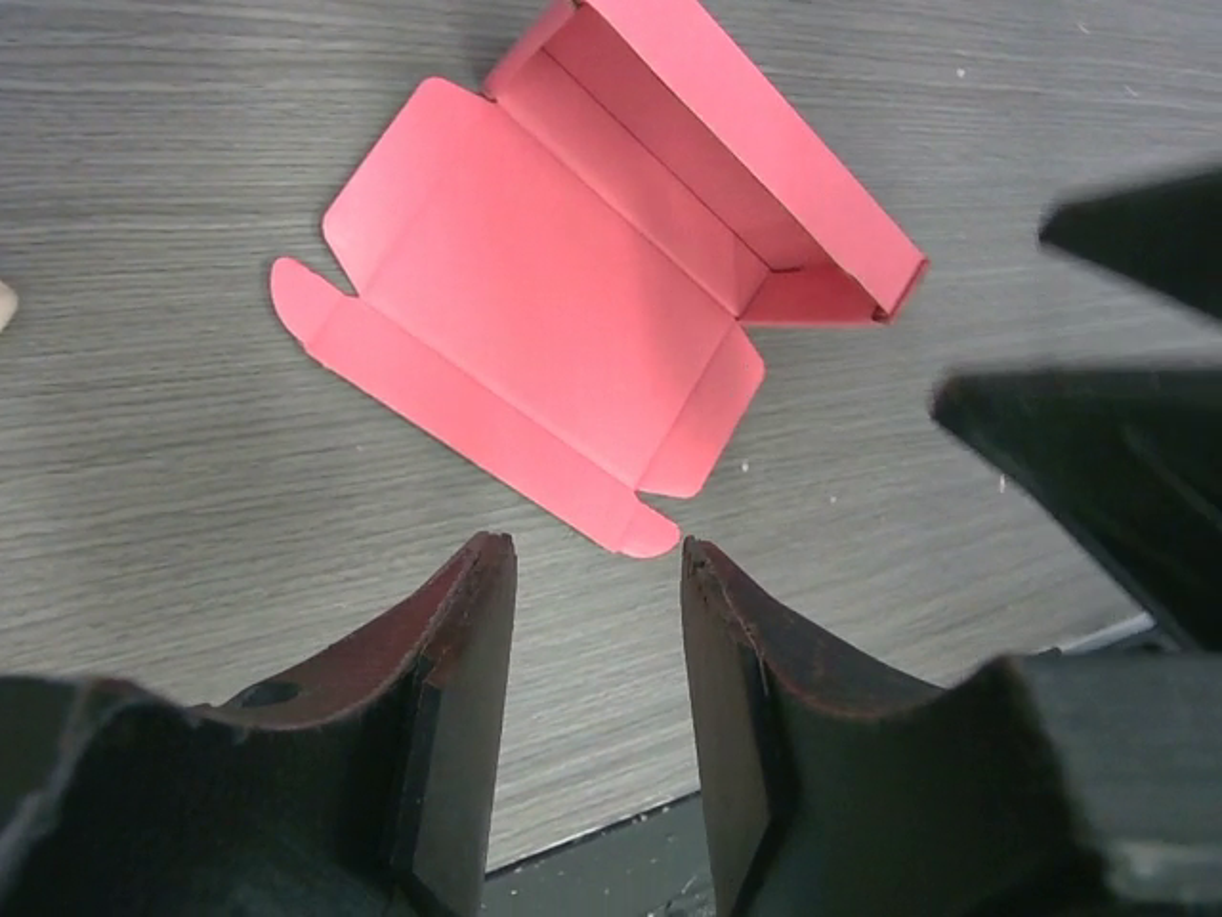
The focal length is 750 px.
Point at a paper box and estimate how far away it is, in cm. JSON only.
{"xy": [562, 243], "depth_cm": 25.9}
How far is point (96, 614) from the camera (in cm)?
20.6
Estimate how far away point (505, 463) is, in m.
0.255
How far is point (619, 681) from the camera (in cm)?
28.3
